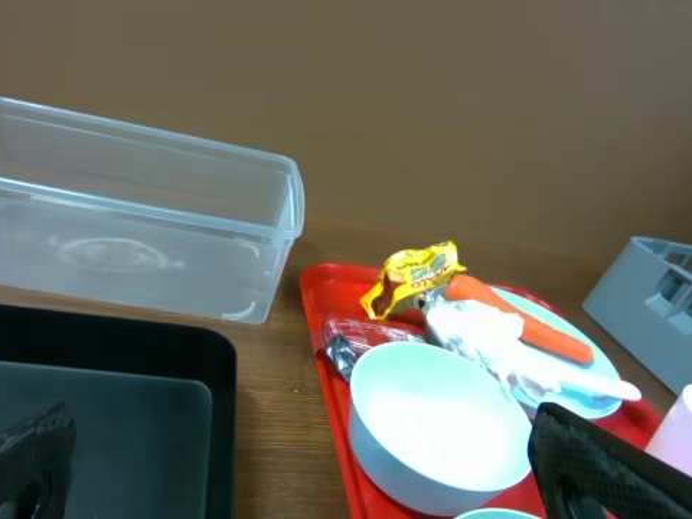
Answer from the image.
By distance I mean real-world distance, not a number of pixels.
1. how far apart pixel (x=108, y=362) and pixel (x=604, y=41)
Approximately 65.3 cm.
2. Which of the two, pixel (x=604, y=41) or pixel (x=271, y=28), is further from the camera?
Pixel (x=604, y=41).
3. Is it pixel (x=655, y=424) or pixel (x=108, y=362) that's farther from the camera?
Pixel (x=655, y=424).
4. how far away is pixel (x=178, y=327) from the camera in this shot
Approximately 30.1 cm.
5. For this image, determine the depth of pixel (x=39, y=193).
Approximately 30.2 cm.
6. how far pixel (x=221, y=248) from pixel (x=178, y=327)
Approximately 7.1 cm.
